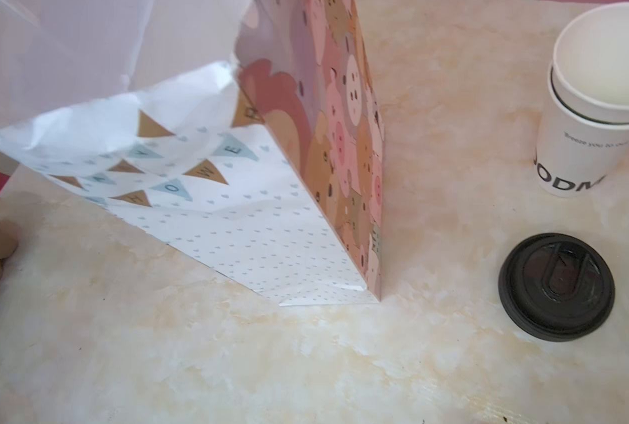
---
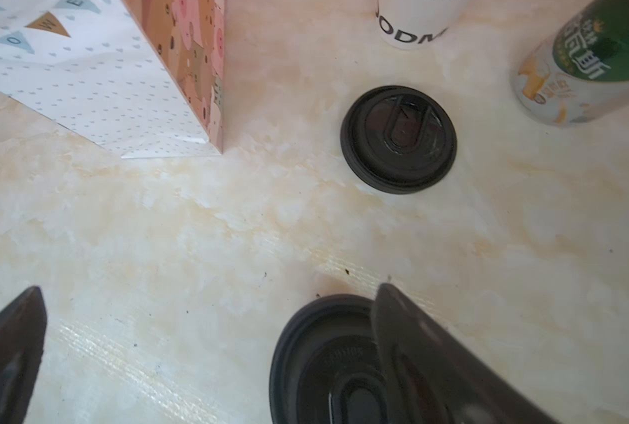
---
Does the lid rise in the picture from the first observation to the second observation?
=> Yes
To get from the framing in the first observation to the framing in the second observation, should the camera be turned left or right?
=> Right
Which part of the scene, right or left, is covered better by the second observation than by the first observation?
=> Right
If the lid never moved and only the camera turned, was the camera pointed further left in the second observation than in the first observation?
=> No
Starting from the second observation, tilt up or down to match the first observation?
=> Up
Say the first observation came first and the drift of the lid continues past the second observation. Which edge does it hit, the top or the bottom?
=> The top
